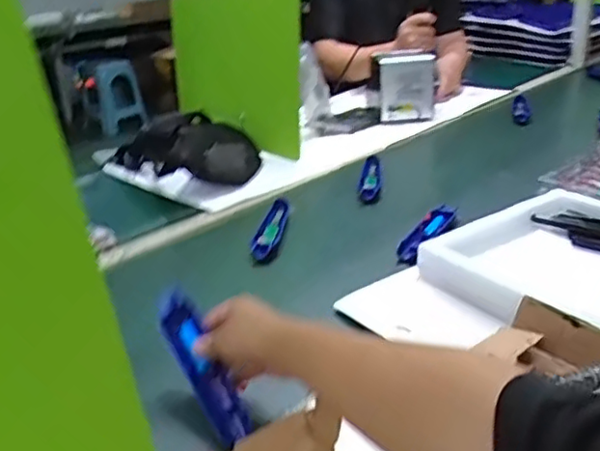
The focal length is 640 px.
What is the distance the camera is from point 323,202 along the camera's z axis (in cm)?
100.3

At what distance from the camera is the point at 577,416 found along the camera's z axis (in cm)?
31.4

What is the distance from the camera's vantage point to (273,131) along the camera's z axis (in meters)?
1.257

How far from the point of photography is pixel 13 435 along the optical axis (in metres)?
0.408

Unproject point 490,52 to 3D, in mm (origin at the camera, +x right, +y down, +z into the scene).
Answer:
(516, -468, 1710)

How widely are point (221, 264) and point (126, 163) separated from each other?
0.429 m

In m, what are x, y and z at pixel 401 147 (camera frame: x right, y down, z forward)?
(0.196, -0.151, 1.227)

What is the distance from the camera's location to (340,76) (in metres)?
1.587

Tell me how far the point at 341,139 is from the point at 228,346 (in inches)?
33.10

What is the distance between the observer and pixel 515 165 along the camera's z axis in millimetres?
1196

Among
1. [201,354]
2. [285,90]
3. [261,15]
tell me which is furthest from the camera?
[285,90]

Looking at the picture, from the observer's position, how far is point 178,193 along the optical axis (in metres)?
1.072

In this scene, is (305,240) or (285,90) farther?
(285,90)

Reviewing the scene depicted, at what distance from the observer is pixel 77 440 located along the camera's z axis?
418mm

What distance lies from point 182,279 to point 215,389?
1.020 feet

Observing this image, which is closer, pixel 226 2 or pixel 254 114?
pixel 226 2

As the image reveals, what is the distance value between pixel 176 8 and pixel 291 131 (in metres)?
0.313

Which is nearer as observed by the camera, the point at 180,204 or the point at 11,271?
the point at 11,271

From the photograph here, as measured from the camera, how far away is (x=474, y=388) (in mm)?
377

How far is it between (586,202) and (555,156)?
424 mm

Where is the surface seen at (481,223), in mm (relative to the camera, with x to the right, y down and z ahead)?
(224, -3, 787)

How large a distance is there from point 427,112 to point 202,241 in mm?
690

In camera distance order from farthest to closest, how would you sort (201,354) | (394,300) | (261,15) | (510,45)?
1. (510,45)
2. (261,15)
3. (394,300)
4. (201,354)
